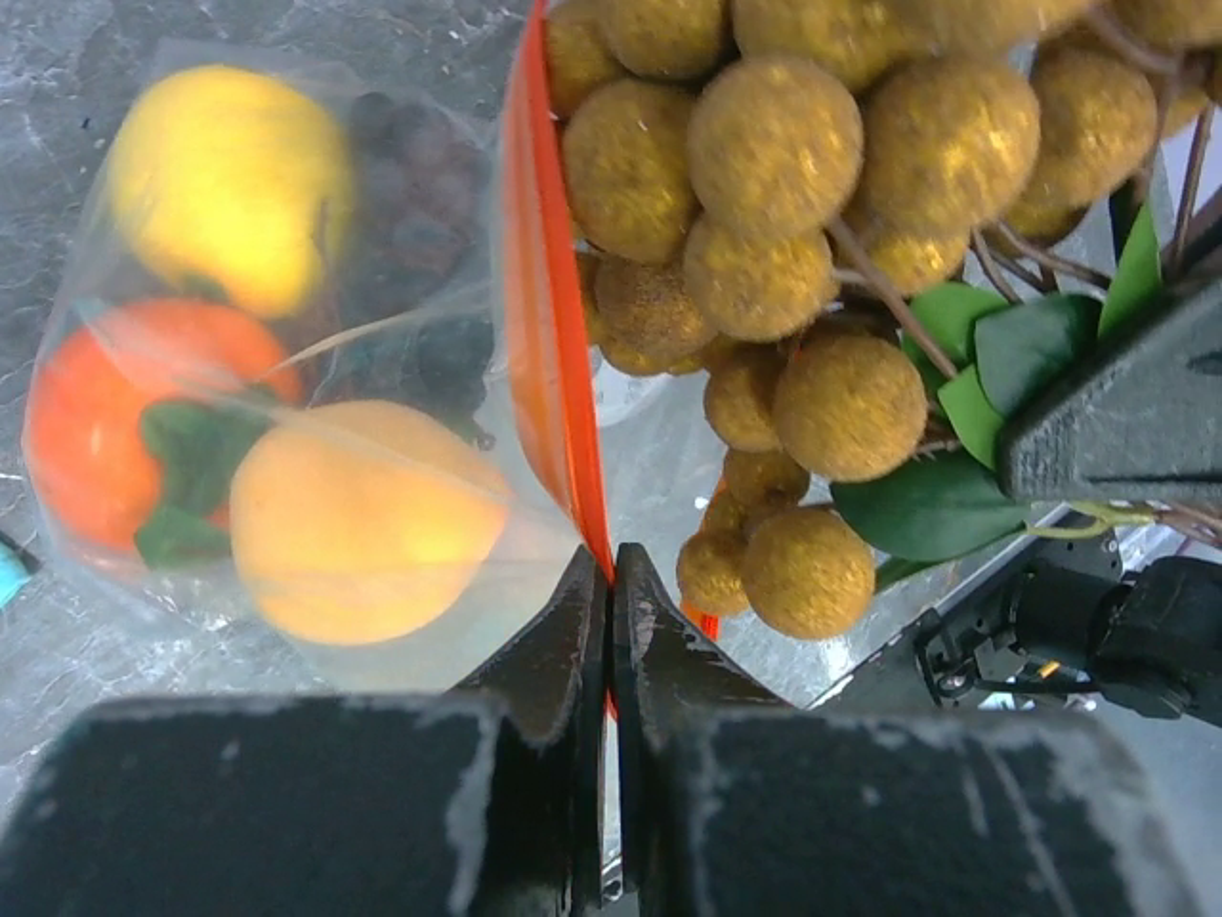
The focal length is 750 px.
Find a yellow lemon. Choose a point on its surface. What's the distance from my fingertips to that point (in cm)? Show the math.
Where the fingertips would meet: pixel (610, 553), depth ≈ 14.9 cm
Yellow lemon: pixel (226, 167), depth ≈ 28.0 cm
Ahead = object depth - fingertip depth = 28.0 - 14.9 = 13.1 cm
Right of the fingertips ≈ -14.8 cm
Down from the fingertips ≈ -12.9 cm
Distance = √(ahead² + right² + down²) = √(13.1² + (-14.8)² + (-12.9)²) = 23.6 cm
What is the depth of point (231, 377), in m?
0.290
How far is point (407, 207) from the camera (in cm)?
32.3
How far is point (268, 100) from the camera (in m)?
0.290
